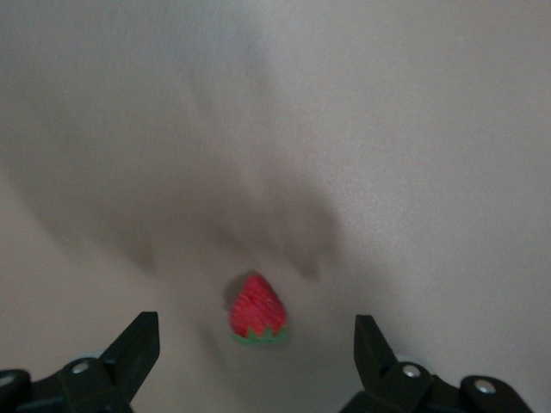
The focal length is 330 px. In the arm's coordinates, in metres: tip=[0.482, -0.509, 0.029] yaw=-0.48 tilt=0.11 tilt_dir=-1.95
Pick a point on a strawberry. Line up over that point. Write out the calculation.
Strawberry: pixel (256, 314)
Spot straight below the gripper: (259, 313)
Error right in the picture ≈ -0.002 m
Error up in the picture ≈ -0.001 m
Picture right, in the arm's axes = (cos(yaw), sin(yaw)) = (cos(-0.48), sin(-0.48)) = (0.887, -0.462)
Picture up, in the arm's axes = (-sin(yaw), cos(yaw)) = (0.462, 0.887)
Move = error right × picture right + error up × picture up = -0.002 × (0.887, -0.462) + (-0.001) × (0.462, 0.887) = (-0.002, 0.000) m
Target = tip + move = (0.482, -0.509) + (-0.002, 0.000) = (0.480, -0.509) m
Distance to move = √((-0.002)² + 0.000²) = 0.002 m
Lined up already (within 0.02 m)? 0.002 < 0.02, so yes
